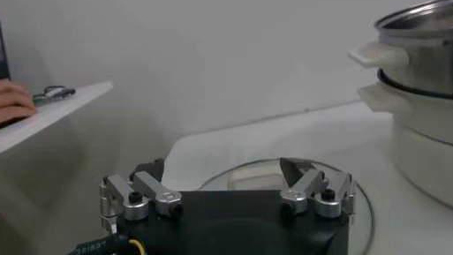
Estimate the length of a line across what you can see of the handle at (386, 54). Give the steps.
Physical span ≈ 7.3 cm
Endpoints: (349, 53), (407, 56)
Span in the image = √((407 - 349)² + (56 - 53)²) = 58 px
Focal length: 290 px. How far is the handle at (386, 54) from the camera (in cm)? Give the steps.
Distance = focal length × physical span / span in the image = 290 × 7.3 / 58 = 36.5 cm
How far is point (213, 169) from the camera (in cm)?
58.0
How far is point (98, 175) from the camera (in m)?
0.896
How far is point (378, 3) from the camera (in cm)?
64.1
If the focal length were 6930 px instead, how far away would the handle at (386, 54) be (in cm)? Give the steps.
Distance = focal length × physical span / span in the image = 6930 × 7.3 / 58 = 872.2 cm
